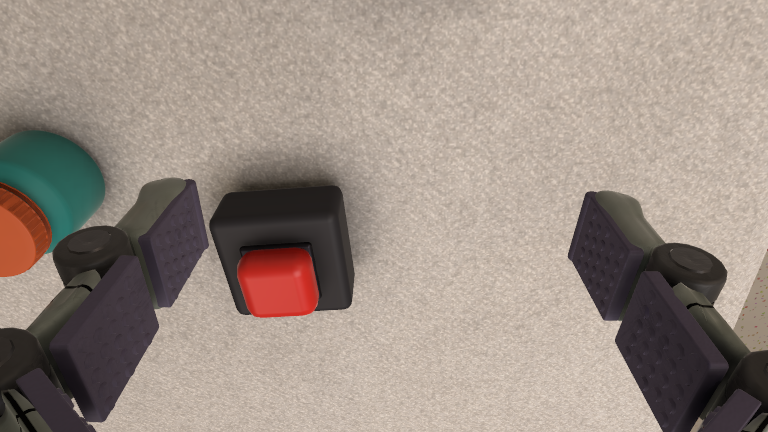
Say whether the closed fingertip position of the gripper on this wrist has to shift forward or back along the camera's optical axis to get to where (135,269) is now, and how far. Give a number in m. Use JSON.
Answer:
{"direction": "back", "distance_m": 0.036}

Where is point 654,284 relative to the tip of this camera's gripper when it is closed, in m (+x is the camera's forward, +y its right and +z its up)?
(-0.039, 0.054, -0.014)

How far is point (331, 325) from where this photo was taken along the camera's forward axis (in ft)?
1.654

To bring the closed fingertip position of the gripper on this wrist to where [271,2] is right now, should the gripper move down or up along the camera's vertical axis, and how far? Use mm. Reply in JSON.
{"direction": "up", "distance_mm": 147}

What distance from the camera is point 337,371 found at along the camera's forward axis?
54.3 cm

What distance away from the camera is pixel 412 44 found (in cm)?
35.0

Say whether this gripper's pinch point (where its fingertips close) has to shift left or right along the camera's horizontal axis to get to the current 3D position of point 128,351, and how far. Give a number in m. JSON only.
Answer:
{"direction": "left", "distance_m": 0.055}

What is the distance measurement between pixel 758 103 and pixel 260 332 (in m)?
0.483

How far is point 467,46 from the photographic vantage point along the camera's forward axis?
1.150 ft

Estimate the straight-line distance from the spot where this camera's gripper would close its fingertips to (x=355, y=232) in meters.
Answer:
0.302

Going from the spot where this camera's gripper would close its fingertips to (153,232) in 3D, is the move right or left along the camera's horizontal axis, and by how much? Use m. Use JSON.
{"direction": "left", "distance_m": 0.054}

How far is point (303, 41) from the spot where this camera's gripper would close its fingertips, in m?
0.251

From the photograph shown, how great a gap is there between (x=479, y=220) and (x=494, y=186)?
36 millimetres

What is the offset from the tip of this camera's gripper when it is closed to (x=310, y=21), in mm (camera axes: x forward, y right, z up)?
(202, -53, 137)

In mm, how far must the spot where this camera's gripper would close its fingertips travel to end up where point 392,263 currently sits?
322

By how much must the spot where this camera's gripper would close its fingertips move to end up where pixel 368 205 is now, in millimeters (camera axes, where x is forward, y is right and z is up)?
(284, -15, 9)

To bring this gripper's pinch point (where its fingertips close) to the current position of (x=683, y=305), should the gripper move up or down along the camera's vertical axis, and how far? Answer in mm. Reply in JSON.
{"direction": "down", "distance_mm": 17}

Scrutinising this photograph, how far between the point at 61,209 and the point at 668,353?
0.394 metres

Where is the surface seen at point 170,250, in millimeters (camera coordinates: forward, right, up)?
(120, -52, -8)

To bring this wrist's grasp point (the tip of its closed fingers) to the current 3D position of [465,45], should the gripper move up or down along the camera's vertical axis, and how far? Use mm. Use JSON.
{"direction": "up", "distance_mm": 122}
